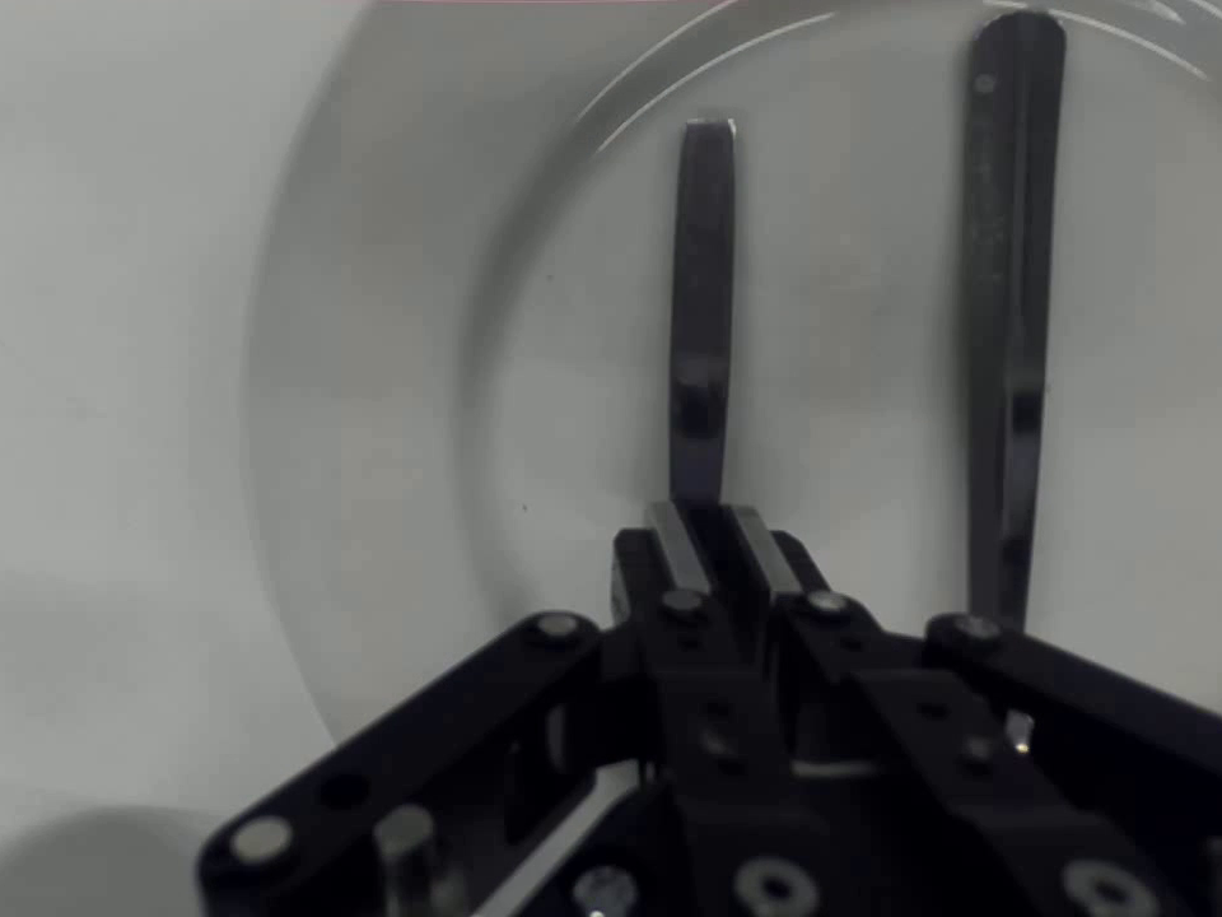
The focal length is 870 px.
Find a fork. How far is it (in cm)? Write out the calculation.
Location: (1016, 255)
Opposite edges: (960, 317), (1047, 322)
Apparent span = √((1047 − 960)² + (322 − 317)²) = 87 px
Real span ≈ 1.6 cm
Distance from the camera = focal length × real span ÷ apparent span = 870 × 1.6 ÷ 87 = 16.0 cm
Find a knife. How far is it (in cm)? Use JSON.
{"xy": [704, 255], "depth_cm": 17.3}
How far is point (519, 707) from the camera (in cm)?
10.2
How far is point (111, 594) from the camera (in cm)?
20.8
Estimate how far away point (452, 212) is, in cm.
17.2
